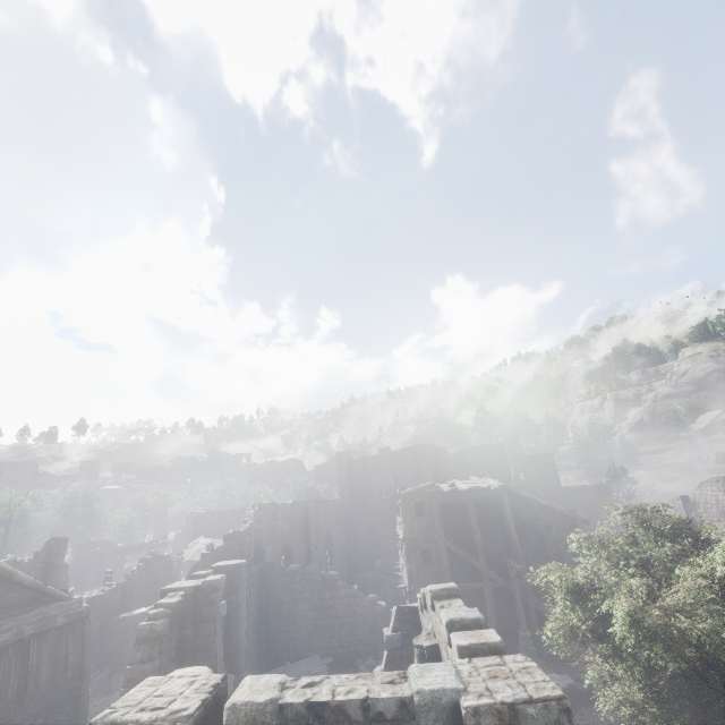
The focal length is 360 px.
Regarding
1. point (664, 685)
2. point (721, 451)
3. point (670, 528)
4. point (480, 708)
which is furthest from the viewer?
point (721, 451)

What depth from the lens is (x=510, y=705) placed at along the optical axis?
4.41 metres

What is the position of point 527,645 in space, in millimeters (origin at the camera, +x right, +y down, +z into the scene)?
(8881, 15228, 19531)

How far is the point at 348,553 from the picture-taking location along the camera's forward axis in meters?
37.7

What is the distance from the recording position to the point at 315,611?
21484 millimetres

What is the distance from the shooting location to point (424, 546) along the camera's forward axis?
75.3 ft

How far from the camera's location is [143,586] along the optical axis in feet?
83.9

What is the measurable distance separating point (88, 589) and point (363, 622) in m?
34.5

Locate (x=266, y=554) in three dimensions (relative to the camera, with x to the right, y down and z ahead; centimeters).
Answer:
(-598, 1200, 2266)

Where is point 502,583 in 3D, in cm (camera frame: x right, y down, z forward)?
(841, 1331, 2178)

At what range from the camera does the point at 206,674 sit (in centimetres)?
569

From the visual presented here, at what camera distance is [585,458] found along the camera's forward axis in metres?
69.0

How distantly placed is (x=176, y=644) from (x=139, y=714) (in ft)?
34.9

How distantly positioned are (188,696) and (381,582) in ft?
111

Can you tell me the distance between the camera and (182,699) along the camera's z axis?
4.96m

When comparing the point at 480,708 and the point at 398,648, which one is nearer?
the point at 480,708

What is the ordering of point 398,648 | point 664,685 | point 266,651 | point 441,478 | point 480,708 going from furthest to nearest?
point 441,478, point 266,651, point 398,648, point 664,685, point 480,708

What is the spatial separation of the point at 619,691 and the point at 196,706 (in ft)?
33.2

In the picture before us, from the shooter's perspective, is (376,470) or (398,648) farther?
(376,470)

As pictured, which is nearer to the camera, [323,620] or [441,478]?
[323,620]

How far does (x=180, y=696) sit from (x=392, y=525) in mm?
35243

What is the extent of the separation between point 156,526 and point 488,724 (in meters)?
71.0

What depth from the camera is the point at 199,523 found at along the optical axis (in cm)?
4388
